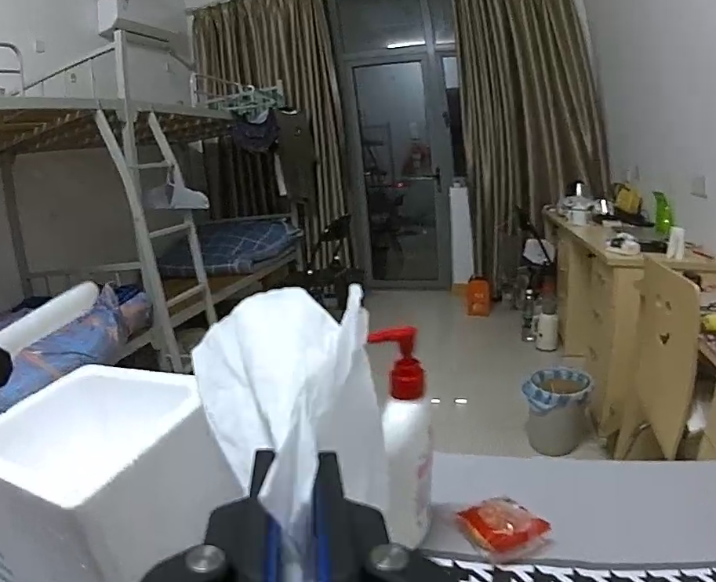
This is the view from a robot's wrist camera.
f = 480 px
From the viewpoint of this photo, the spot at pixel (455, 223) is 148.4 inches away.
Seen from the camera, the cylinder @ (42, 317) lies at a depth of 7.2 inches.
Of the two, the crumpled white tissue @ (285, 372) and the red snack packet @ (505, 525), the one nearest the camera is the crumpled white tissue.
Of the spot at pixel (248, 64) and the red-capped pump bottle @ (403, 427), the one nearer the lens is the red-capped pump bottle @ (403, 427).
